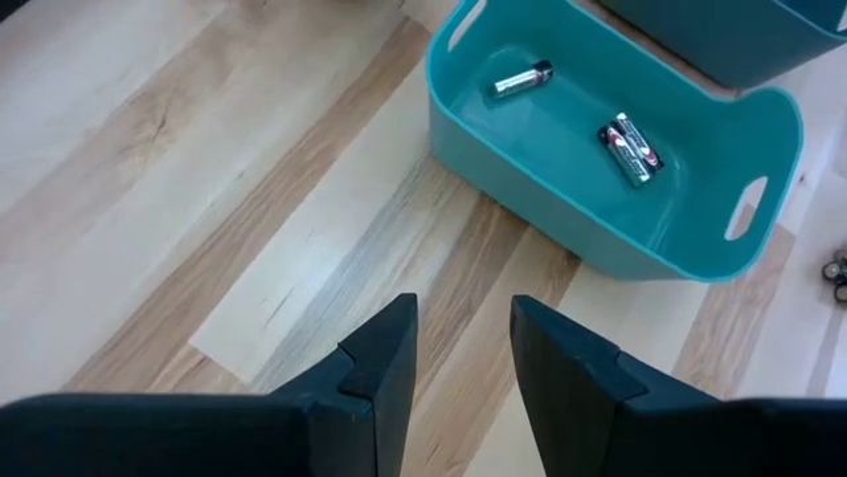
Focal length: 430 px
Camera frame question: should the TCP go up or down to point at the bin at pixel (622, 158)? up
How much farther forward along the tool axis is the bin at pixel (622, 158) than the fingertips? 20.4 centimeters
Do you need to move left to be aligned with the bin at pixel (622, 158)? nope
